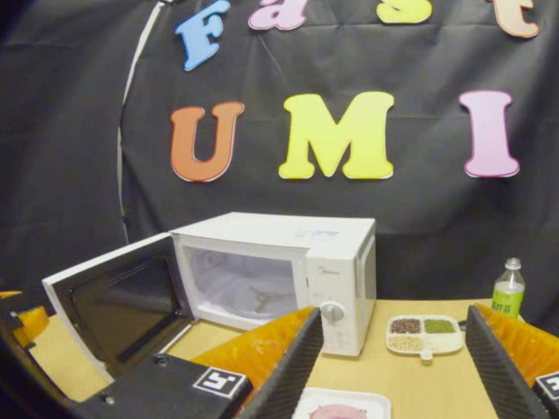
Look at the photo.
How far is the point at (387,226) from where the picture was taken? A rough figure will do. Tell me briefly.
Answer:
Estimated at 74 centimetres.
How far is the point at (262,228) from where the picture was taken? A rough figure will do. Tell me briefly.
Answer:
Estimated at 68 centimetres.
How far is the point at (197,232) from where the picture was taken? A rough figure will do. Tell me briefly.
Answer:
Estimated at 63 centimetres.
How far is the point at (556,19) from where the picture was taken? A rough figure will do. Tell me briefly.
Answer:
Estimated at 38 centimetres.
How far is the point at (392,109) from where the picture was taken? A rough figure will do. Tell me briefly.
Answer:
Estimated at 71 centimetres.
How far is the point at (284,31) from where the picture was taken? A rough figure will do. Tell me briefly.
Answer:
Estimated at 83 centimetres.
